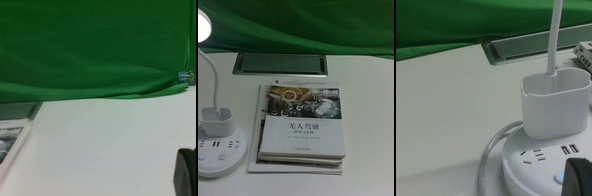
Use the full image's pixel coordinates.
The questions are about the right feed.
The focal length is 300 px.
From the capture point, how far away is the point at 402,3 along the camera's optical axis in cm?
55.7

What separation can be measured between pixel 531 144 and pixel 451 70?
9.79 inches

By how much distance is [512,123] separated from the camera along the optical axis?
36.8cm

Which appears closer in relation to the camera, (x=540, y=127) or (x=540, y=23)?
(x=540, y=127)

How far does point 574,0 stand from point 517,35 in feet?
0.424

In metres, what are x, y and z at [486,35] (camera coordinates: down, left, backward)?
(-0.128, 0.016, -0.613)

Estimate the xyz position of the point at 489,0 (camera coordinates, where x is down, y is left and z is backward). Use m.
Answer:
(-0.188, 0.009, -0.579)

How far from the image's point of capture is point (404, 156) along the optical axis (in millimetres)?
346

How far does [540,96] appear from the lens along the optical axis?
0.921 feet

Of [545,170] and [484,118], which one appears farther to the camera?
[484,118]

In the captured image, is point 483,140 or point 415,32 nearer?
point 483,140

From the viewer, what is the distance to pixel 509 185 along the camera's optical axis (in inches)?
11.10

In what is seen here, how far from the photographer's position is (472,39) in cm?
61.1

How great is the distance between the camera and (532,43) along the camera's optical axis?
21.99 inches

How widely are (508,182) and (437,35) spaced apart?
40.2 centimetres

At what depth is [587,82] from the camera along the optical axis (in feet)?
0.970

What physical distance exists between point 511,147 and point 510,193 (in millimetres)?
45
